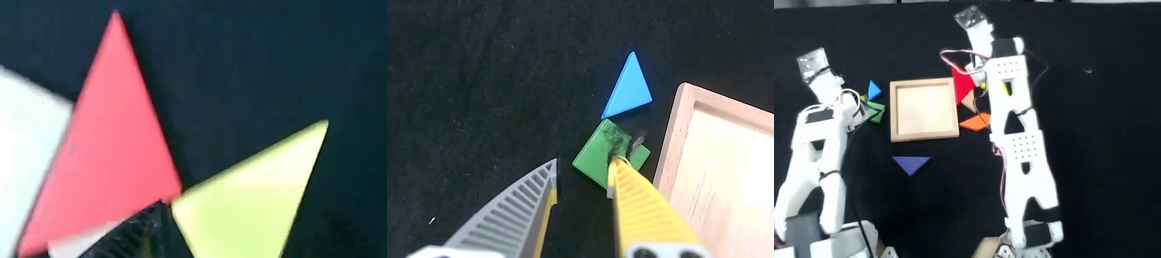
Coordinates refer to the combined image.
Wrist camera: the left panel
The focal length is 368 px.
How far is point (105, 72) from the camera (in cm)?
13.5
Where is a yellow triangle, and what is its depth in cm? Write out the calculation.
Location: (251, 217)
Endpoints: (178, 198), (287, 237)
Size in the image = sqrt((287 - 178)^2 + (237 - 198)^2) = 116 px
True size: about 4.7 cm
Depth = focal length * true size / size in the image = 368 * 4.7 / 116 = 14.9 cm
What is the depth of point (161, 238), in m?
0.120
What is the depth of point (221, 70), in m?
0.142
